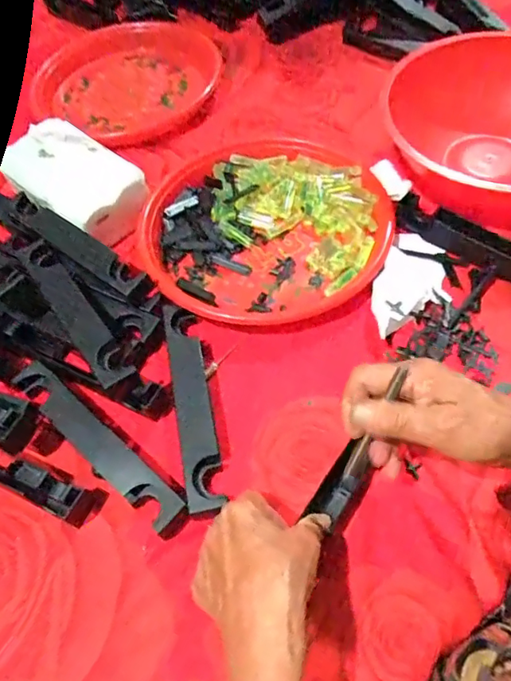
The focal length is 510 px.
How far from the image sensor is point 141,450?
42.6 centimetres

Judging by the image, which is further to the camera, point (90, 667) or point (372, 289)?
point (372, 289)

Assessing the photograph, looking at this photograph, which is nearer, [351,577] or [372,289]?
[351,577]

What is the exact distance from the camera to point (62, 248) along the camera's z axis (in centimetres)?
49.6

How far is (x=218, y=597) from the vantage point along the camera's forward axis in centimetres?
30.2

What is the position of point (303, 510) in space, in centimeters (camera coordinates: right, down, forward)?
(3.6, 12.9, 38.6)

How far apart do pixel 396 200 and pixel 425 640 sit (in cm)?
39.6

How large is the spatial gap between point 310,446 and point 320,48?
57.7 cm

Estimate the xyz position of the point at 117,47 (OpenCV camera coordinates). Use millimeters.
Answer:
(-206, -438, 763)

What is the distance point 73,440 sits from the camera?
16.41 inches

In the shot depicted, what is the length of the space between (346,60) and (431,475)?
0.57 metres

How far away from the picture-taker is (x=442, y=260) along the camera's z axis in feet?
1.66

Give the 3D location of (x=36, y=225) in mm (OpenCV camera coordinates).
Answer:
(-220, -115, 513)

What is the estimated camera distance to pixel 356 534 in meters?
0.38

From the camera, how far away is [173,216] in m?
0.56

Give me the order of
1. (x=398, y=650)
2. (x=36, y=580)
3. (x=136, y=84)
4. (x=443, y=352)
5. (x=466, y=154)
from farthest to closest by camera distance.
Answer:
1. (x=136, y=84)
2. (x=466, y=154)
3. (x=443, y=352)
4. (x=36, y=580)
5. (x=398, y=650)

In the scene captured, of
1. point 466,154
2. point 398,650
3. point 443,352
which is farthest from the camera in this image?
point 466,154

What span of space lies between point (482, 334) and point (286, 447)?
204 millimetres

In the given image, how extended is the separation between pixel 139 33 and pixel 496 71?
49.3 cm

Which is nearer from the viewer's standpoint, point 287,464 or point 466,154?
point 287,464

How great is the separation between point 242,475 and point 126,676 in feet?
0.51

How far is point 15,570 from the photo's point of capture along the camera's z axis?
1.264 feet

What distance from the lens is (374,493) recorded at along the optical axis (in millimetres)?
392
